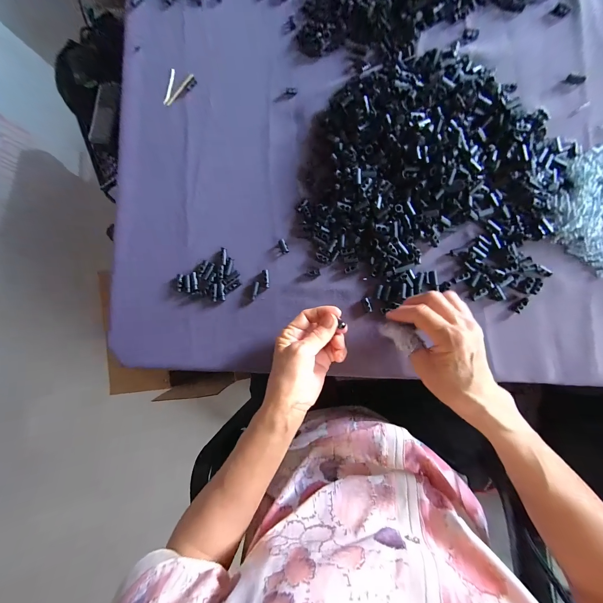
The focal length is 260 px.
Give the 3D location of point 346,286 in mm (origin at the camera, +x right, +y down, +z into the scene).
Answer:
(57, -19, 327)

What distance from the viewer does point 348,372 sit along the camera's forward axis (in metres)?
0.323

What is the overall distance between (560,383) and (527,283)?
0.118 meters

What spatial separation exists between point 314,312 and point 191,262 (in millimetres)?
194

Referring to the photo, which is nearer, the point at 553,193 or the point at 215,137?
the point at 553,193

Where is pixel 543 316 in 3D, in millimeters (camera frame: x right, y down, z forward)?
(283, 18, 299)

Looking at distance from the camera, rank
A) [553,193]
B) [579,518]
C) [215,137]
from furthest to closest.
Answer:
[215,137] → [553,193] → [579,518]

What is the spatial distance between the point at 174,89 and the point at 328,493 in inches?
22.58

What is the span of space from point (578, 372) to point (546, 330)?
5.5 cm

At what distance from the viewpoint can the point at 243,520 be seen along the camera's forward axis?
0.276 meters

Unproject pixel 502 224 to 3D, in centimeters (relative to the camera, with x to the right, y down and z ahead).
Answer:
(23.9, -9.1, 30.4)

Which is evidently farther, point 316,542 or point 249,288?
point 249,288

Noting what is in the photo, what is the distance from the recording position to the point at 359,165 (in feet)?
1.025

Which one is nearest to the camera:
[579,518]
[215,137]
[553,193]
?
[579,518]

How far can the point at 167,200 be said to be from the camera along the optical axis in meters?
0.369

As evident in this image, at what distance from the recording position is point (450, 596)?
0.184 m

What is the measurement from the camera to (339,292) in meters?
0.329

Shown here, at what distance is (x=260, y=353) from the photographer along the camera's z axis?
33.2 centimetres

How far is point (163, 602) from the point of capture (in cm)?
19.5

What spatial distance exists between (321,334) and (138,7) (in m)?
0.588

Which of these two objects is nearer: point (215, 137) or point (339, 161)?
point (339, 161)

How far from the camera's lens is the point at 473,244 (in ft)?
1.014

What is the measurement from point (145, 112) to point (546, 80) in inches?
21.42
